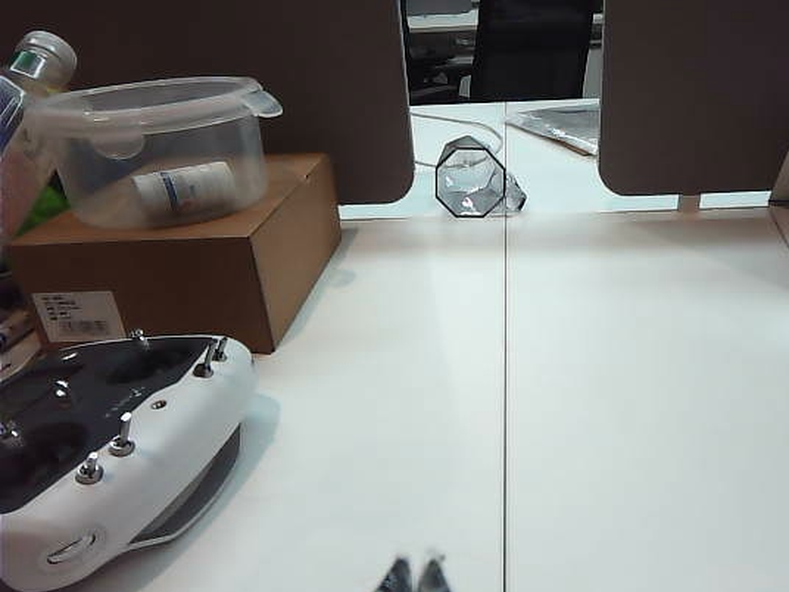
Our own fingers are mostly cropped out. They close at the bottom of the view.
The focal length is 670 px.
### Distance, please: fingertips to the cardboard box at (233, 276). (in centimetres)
About 40.1cm.

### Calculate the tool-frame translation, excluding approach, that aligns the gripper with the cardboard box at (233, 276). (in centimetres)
Left: 16.4cm; down: 11.6cm.

